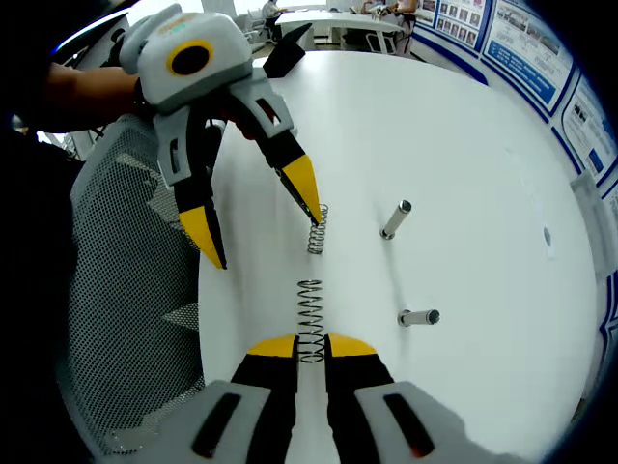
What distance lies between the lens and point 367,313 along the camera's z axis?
18.1 centimetres

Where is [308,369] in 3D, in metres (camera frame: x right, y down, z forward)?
(-0.004, 0.122, 0.163)

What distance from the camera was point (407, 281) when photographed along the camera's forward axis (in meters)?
0.189

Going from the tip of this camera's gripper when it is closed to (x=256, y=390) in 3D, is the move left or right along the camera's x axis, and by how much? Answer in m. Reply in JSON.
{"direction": "left", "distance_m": 0.022}

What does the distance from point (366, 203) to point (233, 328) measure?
19.6 cm

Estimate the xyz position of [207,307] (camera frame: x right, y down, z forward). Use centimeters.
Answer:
(-11.2, 7.3, 18.8)

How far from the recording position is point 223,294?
19.3cm

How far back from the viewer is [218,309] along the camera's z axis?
187 millimetres

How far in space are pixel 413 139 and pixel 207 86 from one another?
28.9 cm

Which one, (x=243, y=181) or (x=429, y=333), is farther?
(x=243, y=181)

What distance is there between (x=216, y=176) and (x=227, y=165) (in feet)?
0.071

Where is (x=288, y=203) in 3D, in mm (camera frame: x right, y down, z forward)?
(-28, -41, 227)

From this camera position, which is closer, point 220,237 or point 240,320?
point 220,237

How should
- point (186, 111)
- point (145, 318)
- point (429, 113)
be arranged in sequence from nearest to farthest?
point (186, 111)
point (145, 318)
point (429, 113)

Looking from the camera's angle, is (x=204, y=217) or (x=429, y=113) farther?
(x=429, y=113)

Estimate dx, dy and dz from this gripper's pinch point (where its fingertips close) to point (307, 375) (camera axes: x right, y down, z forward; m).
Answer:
(-0.009, 0.066, 0.035)

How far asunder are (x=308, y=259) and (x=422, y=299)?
0.411ft

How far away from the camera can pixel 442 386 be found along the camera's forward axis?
14.2cm

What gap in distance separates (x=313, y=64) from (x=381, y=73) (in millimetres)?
180

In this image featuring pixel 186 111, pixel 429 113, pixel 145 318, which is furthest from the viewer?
pixel 429 113

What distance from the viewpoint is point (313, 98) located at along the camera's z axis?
0.312 meters

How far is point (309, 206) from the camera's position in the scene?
13.6 cm

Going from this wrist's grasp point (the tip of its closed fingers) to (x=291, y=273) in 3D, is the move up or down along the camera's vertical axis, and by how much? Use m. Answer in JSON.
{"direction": "up", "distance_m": 0.029}

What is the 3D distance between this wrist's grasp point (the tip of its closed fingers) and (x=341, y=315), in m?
0.061

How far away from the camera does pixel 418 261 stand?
196 millimetres

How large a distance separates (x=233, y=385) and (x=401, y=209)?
161mm

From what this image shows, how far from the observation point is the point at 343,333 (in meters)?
0.175
